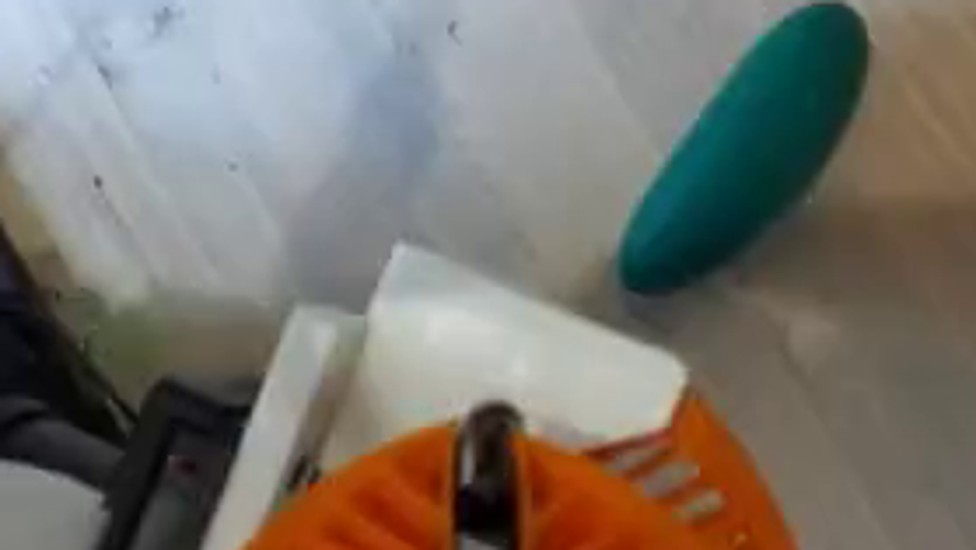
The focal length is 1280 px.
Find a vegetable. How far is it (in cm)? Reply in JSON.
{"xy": [746, 141], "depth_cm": 32.8}
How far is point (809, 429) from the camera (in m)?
0.36
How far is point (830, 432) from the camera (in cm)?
36.1
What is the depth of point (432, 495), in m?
0.16
